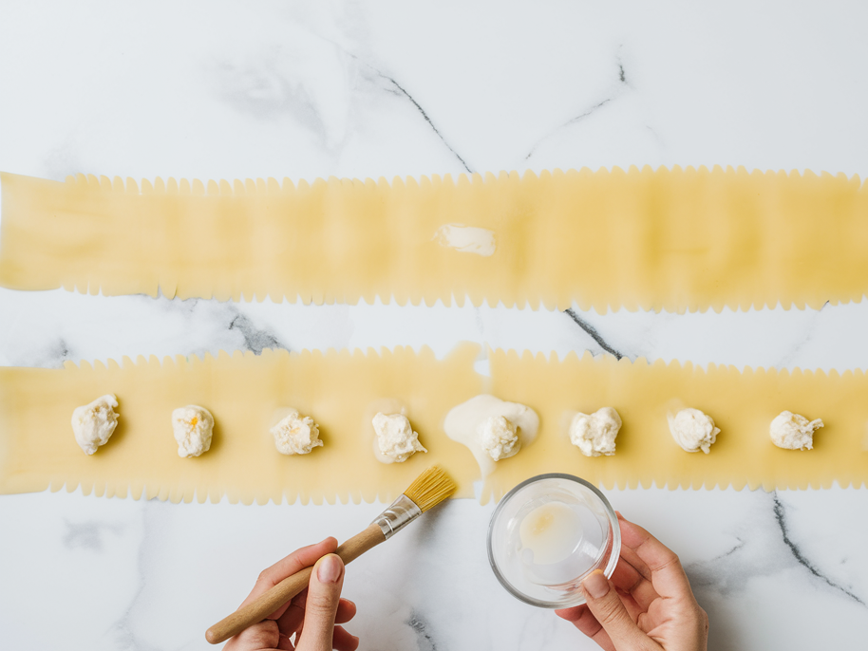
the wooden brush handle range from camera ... 0.45 metres
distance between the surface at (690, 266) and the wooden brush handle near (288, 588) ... 0.34 metres
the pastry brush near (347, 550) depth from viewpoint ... 0.47 metres
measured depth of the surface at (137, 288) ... 0.54 metres
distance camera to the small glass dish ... 0.48 metres
